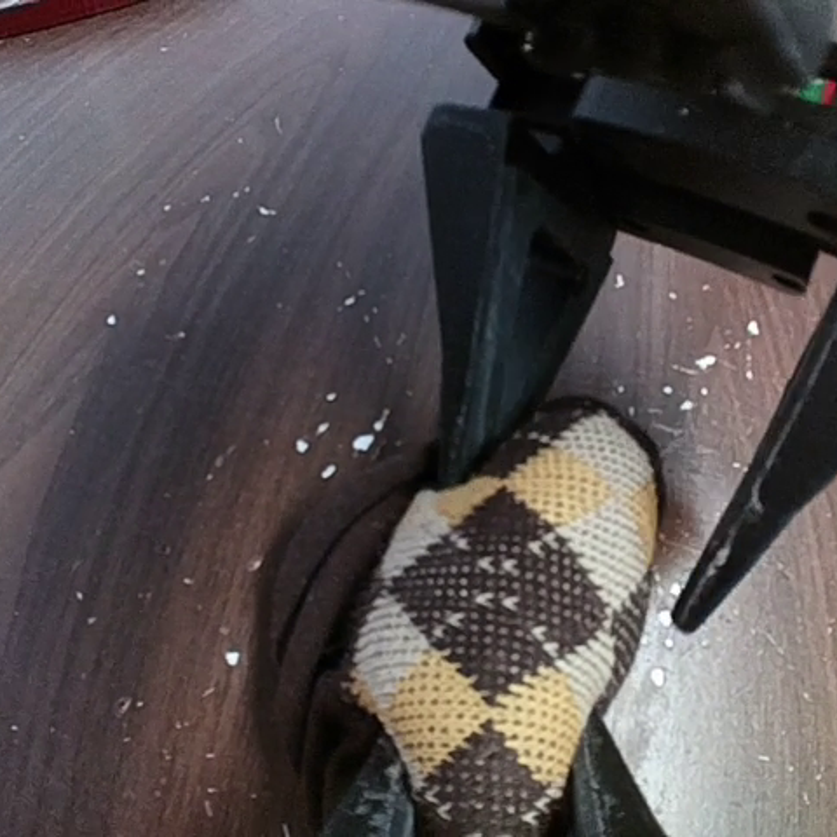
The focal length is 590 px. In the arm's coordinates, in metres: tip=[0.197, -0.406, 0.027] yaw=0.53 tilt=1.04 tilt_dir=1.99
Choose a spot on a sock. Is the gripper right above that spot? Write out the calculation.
Sock: pixel (508, 611)
Where the gripper would land: (494, 734)
Gap right in the image ≈ -0.003 m
Gap up in the image ≈ 0.015 m
Image right, in the arm's axes = (cos(yaw), sin(yaw)) = (cos(0.53), sin(0.53)) = (0.863, 0.506)
Image up, in the arm's axes = (-sin(yaw), cos(yaw)) = (-0.506, 0.863)
Move = gap right · image right + gap up · image up = -0.003 · (0.863, 0.506) + 0.015 · (-0.506, 0.863) = (-0.010, 0.011) m
Goal = tip + move = (0.197, -0.406) + (-0.010, 0.011) = (0.187, -0.395) m
Distance to move = √((-0.010)² + 0.011²) = 0.015 m
Lined up (within 0.02 m)? 0.015 < 0.02, so yes
